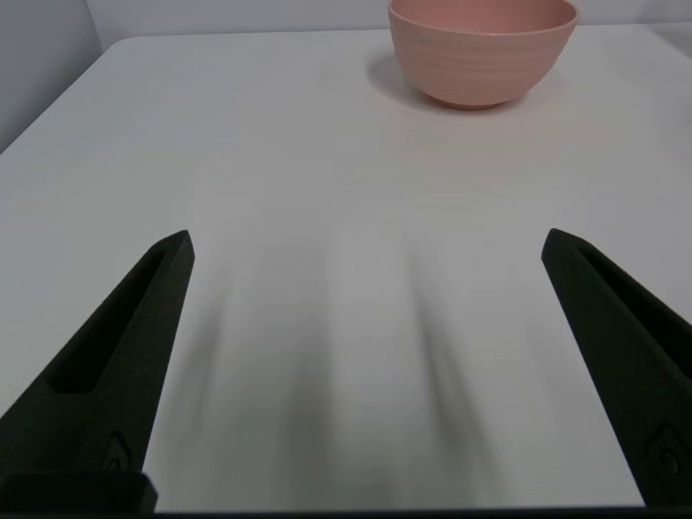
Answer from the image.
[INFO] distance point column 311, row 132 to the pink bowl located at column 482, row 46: 140 mm
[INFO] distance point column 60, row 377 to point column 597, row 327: 103 mm
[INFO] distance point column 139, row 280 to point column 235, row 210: 202 mm
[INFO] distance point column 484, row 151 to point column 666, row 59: 296 mm
